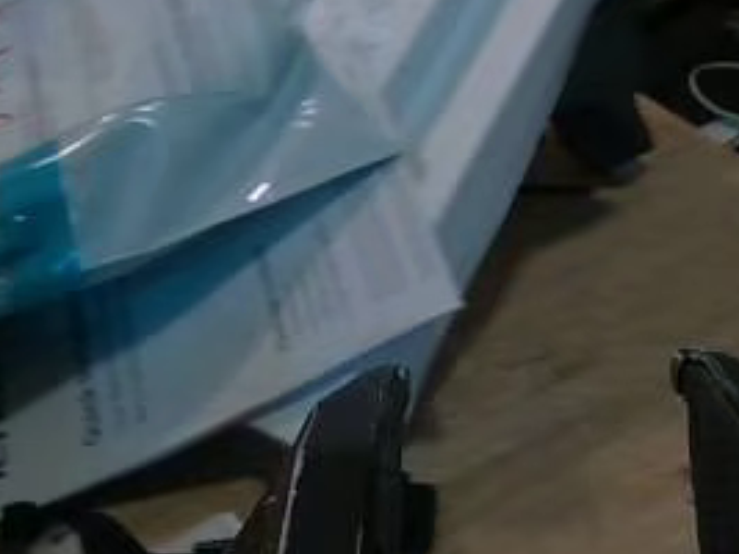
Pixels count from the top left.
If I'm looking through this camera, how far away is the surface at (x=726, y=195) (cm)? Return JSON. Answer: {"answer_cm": 34.7}
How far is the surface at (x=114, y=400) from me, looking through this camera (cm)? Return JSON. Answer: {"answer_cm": 28.2}
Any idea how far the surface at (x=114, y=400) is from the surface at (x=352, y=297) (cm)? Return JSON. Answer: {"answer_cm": 6.5}
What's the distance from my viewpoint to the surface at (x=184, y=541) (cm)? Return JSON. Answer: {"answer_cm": 26.1}
